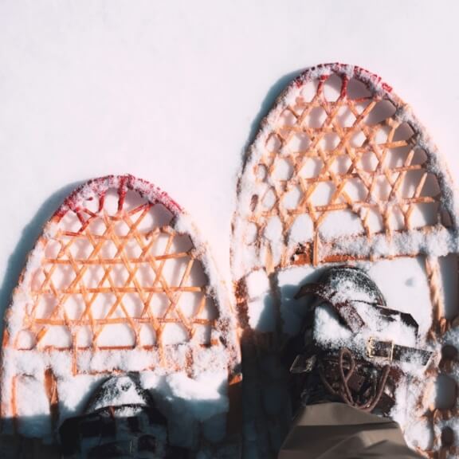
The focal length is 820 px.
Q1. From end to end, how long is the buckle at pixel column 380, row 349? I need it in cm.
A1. 2.9

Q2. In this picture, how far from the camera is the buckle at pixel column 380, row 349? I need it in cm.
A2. 89.2

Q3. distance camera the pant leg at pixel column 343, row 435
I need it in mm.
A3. 749

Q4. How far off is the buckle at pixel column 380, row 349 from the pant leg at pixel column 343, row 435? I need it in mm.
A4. 165

